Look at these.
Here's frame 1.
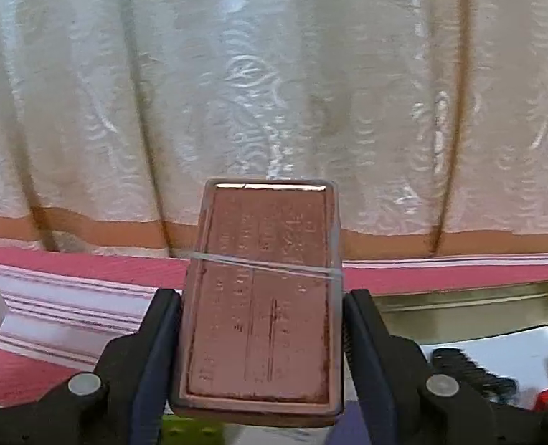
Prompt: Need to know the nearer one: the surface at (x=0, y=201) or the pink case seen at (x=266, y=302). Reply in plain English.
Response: Of the pink case seen at (x=266, y=302) and the surface at (x=0, y=201), the one nearer the lens is the pink case seen at (x=266, y=302).

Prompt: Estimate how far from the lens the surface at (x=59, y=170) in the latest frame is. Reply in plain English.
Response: The estimated depth of the surface at (x=59, y=170) in the latest frame from the camera is 42.2 centimeters.

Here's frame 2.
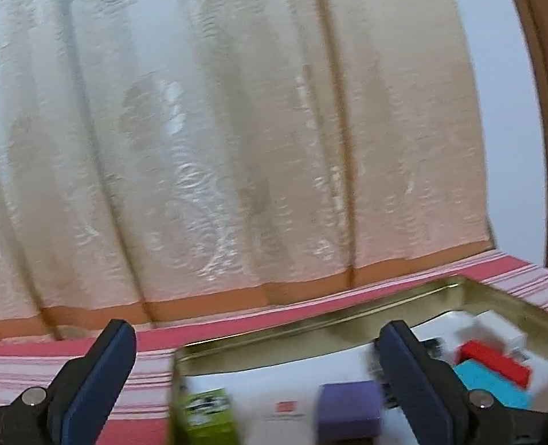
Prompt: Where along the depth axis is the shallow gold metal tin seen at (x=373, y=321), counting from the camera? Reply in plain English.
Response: The shallow gold metal tin seen at (x=373, y=321) has a depth from the camera of 31.5 centimeters.

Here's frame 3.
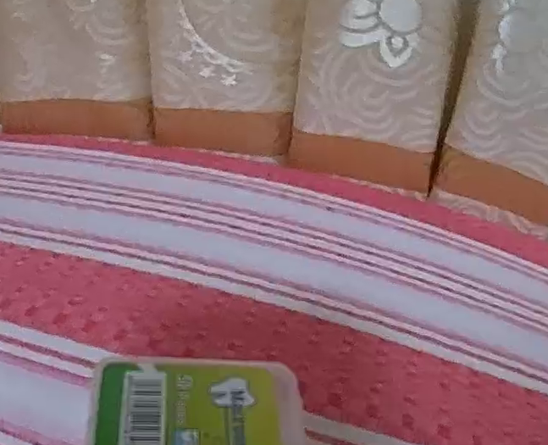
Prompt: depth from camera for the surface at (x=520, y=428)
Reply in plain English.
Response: As far as I can tell, the surface at (x=520, y=428) is 17.9 centimeters from the camera.

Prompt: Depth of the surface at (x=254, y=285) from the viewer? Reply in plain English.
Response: The surface at (x=254, y=285) appears at a camera distance of 23.0 centimeters.

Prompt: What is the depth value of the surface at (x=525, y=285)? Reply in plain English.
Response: The image puts the surface at (x=525, y=285) at a depth of 27.4 centimeters.

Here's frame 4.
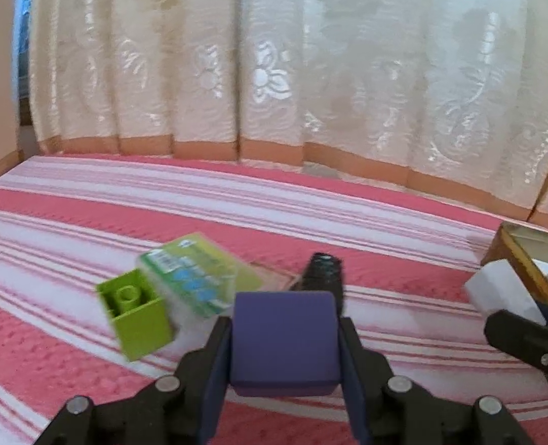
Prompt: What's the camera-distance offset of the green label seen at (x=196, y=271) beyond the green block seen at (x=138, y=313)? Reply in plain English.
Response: Compared with the green block seen at (x=138, y=313), the green label seen at (x=196, y=271) is farther from the lens by 2.8 centimeters.

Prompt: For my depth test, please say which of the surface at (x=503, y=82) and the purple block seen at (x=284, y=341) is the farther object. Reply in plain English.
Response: Of the pair the surface at (x=503, y=82) and the purple block seen at (x=284, y=341), the one farther out is the surface at (x=503, y=82).

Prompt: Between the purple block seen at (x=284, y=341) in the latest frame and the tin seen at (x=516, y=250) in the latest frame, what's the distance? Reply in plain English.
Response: Measured in 3D, the distance from the purple block seen at (x=284, y=341) in the latest frame to the tin seen at (x=516, y=250) in the latest frame is 26.5 centimeters.

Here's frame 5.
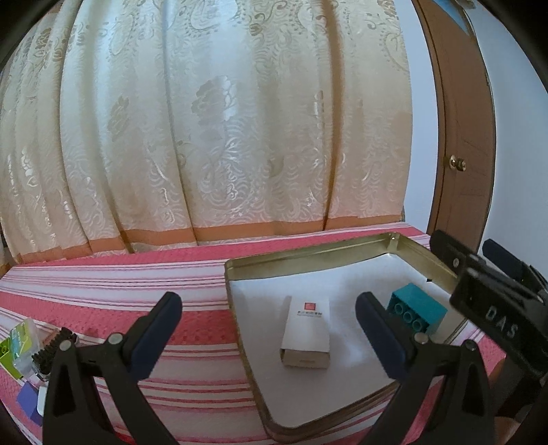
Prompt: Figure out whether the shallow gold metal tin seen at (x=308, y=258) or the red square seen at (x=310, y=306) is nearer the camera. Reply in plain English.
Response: In the comparison between the red square seen at (x=310, y=306) and the shallow gold metal tin seen at (x=308, y=258), the closer to the camera is the red square.

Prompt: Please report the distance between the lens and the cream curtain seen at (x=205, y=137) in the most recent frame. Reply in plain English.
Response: Along the camera's viewing axis, the cream curtain seen at (x=205, y=137) in the most recent frame is 31.6 centimeters out.

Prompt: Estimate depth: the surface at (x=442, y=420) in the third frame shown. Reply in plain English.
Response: In camera coordinates, the surface at (x=442, y=420) in the third frame shown has a depth of 17.6 centimeters.

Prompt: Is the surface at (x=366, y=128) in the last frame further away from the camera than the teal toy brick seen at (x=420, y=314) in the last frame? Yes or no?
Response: yes

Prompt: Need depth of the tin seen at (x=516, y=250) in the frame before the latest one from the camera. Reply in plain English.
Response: Relative to the camera, the tin seen at (x=516, y=250) in the frame before the latest one sits at a depth of 23.1 centimeters.

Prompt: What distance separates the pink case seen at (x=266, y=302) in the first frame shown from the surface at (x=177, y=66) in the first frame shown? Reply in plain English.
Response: The pink case seen at (x=266, y=302) in the first frame shown and the surface at (x=177, y=66) in the first frame shown sit about 31.1 centimeters from each other.

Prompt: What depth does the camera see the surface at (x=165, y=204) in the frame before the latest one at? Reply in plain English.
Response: The surface at (x=165, y=204) in the frame before the latest one has a depth from the camera of 31.9 centimeters.

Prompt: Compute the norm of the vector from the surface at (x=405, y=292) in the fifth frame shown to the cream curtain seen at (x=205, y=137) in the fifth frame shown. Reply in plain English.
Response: The estimated distance from the cream curtain seen at (x=205, y=137) in the fifth frame shown to the surface at (x=405, y=292) in the fifth frame shown is 36.9 centimeters.

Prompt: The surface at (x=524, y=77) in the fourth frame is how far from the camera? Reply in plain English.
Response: The distance between the lens and the surface at (x=524, y=77) in the fourth frame is 31.7 centimeters.

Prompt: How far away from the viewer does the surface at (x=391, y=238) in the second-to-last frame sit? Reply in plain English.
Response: From where the picture was taken, the surface at (x=391, y=238) in the second-to-last frame is about 31.2 centimeters away.

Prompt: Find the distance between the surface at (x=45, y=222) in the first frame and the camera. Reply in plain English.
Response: The depth of the surface at (x=45, y=222) in the first frame is 45.9 centimeters.

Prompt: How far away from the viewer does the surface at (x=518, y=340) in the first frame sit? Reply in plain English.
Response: The distance between the lens and the surface at (x=518, y=340) in the first frame is 28.4 centimeters.

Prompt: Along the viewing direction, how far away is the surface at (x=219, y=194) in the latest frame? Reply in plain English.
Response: The depth at the surface at (x=219, y=194) in the latest frame is 36.7 centimeters.

